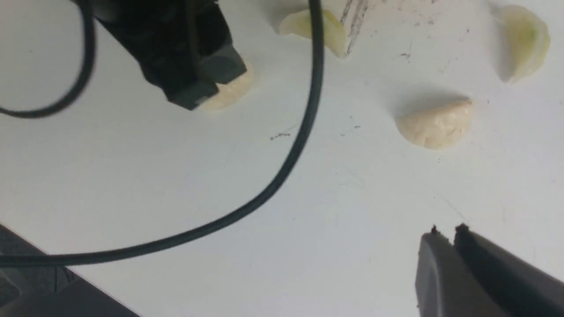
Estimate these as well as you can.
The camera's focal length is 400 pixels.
Depth reading at the point at <214, 224>?
(a) 13 in
(b) 9 in
a
How far from the camera would you say the point at <443, 232> is?
(a) 8 in
(b) 12 in
b
how far away is the point at <475, 64> from the camera in this shot
(a) 13 in
(b) 3 in
(c) 7 in
(d) 2 in
a
What is the direct line distance between the point at <272, 72> and the point at <38, 186>?
(a) 9 in
(b) 4 in
(c) 18 in
(d) 38 in
a
How far is the point at <443, 232> located from the point at <214, 224>?
(a) 4 in
(b) 7 in
b
